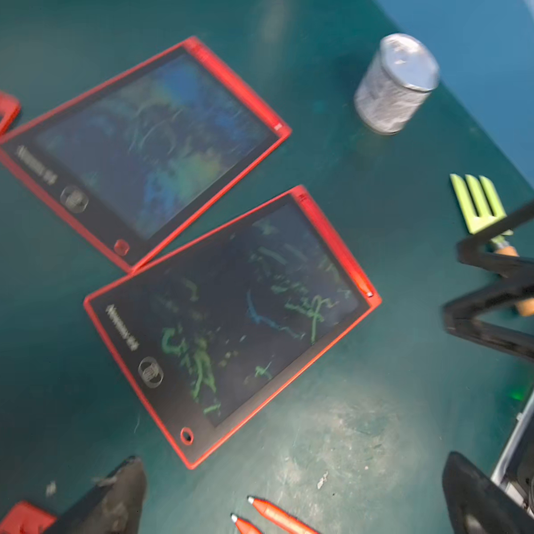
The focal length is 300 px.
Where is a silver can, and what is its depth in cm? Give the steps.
Position in the image: (402, 76)
Edges: (370, 64), (420, 105)
Apparent span = √((420 − 370)² + (105 − 64)²) = 65 px
Actual span ≈ 6.9 cm
Depth = focal length × actual span ÷ apparent span = 300 × 6.9 ÷ 65 = 31.8 cm
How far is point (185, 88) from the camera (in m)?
0.300
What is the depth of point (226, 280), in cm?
25.8
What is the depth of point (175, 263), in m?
0.249
